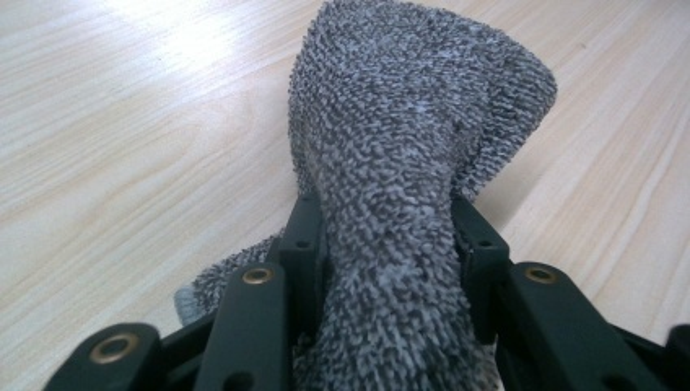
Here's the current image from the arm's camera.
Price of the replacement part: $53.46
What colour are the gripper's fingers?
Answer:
The gripper's fingers are black.
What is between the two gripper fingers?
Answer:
A grey cloth is between the two gripper fingers.
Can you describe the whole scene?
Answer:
A fuzzy, speckled grey cloth is bunched up between the two dark fingers of a gripper. Beneath it is a pale surface with a wood-grain pattern, and light reflects off it at the upper left.
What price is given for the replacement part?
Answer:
$53.46
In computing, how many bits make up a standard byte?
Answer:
A standard byte is made up of eight bits.
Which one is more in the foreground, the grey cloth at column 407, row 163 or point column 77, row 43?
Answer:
In the comparison between the grey cloth at column 407, row 163 and point column 77, row 43, the closer to the camera is the grey cloth at column 407, row 163.
